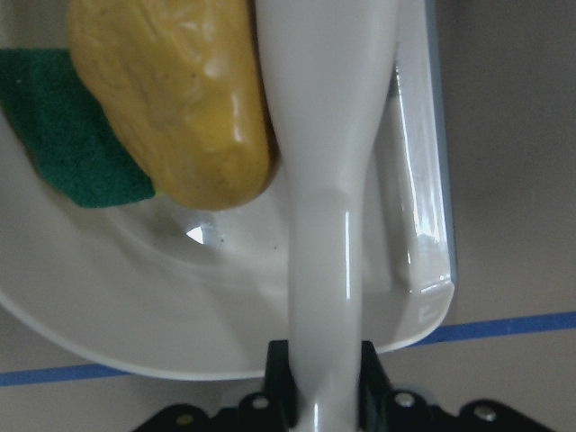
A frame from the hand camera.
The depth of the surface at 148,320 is 166mm.
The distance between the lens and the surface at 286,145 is 122mm.
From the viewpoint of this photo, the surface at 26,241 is 142mm away.
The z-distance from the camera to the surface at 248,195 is 129mm.
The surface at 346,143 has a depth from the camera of 119mm.
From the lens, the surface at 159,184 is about 131mm away.
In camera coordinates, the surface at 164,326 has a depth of 169mm.
